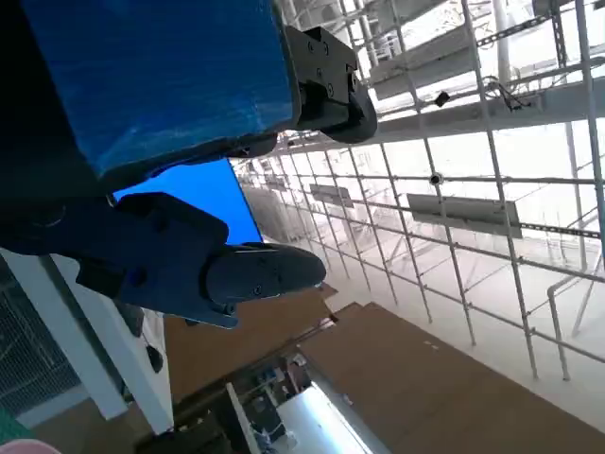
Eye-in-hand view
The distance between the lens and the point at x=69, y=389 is 38.7 inches.
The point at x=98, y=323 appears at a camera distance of 34.3 inches.
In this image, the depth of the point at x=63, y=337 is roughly 33.9 inches.
